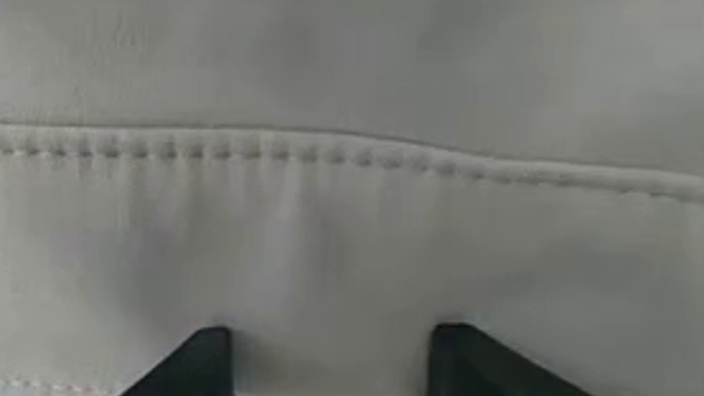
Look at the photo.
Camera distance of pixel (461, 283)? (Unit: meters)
about 0.109 meters
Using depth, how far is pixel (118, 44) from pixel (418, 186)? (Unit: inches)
about 1.6 inches
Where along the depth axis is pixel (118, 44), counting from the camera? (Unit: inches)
about 4.0 inches
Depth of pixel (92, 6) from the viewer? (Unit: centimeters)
about 10.0 centimeters
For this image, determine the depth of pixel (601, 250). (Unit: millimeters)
about 106 millimeters
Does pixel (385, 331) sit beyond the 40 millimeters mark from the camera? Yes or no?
yes
